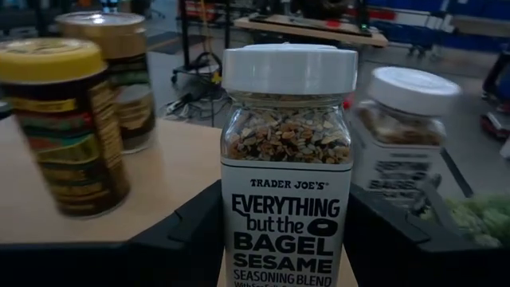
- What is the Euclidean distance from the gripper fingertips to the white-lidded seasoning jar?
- 1.4in.
